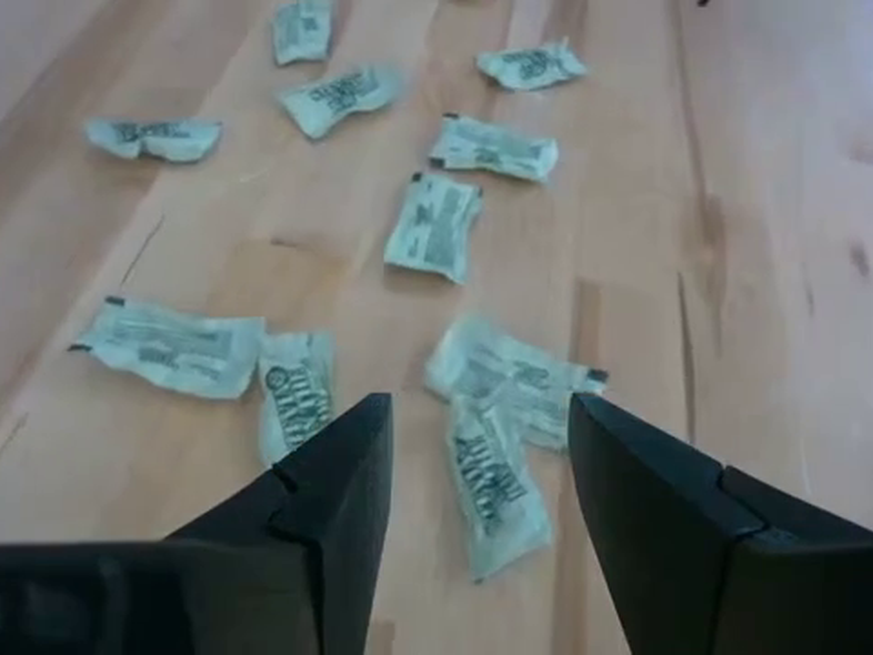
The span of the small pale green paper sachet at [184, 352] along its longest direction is 58 mm.
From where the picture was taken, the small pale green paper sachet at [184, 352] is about 198 mm away.
